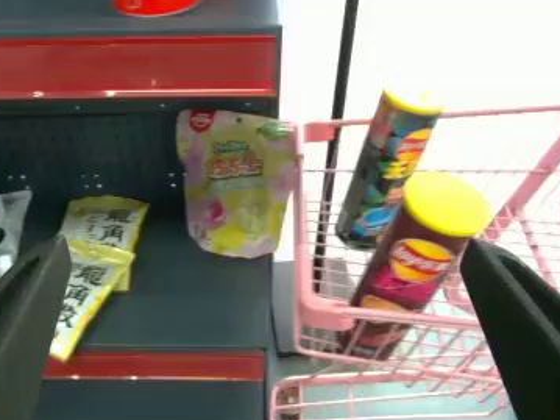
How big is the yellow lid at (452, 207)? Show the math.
True size: about 6.8 cm
Endpoints: (406, 184), (486, 224)
Size in pixels = sqrt((486 - 406)^2 + (224 - 184)^2) = 89 px
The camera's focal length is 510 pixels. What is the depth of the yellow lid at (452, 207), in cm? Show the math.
Distance from the camera = focal length * true size / size in pixels = 510 * 6.8 / 89 = 39.0 cm
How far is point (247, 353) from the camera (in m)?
0.67
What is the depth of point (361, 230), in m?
0.63
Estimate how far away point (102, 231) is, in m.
0.78
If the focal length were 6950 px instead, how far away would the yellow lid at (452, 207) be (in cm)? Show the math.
Distance from the camera = focal length * true size / size in pixels = 6950 * 6.8 / 89 = 531.0 cm
